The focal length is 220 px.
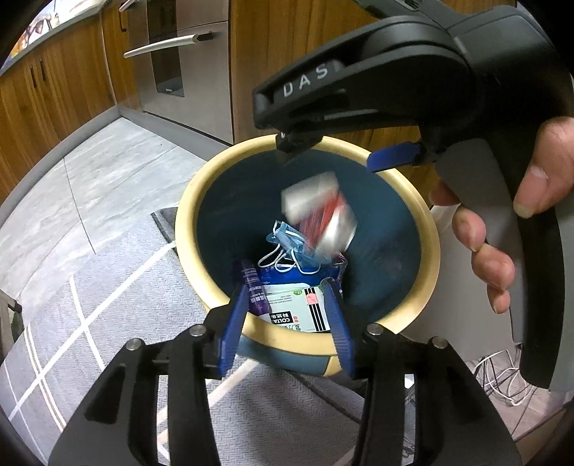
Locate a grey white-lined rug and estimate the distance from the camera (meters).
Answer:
(107,286), 0.166 meters

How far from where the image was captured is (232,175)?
9.80 inches

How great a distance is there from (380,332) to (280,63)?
0.39 m

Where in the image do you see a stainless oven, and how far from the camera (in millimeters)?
(187, 60), 378 millimeters

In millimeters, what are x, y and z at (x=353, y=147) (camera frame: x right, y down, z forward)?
(92, -115, 264)

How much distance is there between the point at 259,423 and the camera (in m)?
0.12

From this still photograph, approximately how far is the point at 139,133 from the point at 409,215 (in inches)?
42.86

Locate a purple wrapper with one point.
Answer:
(254, 286)

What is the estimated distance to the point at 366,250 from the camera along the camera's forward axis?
1.044ft

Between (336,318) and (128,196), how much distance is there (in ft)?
2.29

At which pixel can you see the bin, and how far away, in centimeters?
[423, 301], 14.6 centimeters

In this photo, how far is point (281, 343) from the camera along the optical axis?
0.416 feet

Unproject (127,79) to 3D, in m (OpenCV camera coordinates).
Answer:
(-0.685, -0.688, 0.597)

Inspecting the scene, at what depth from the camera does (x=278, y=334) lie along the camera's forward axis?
0.13 metres

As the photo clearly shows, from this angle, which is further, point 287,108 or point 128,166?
point 128,166

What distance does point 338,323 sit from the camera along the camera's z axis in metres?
0.09

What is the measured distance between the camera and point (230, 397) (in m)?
0.13

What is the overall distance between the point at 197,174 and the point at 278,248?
0.630 feet

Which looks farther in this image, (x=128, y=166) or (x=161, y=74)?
(x=128, y=166)

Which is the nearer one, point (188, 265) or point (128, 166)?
point (188, 265)

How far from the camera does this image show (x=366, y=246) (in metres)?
0.32
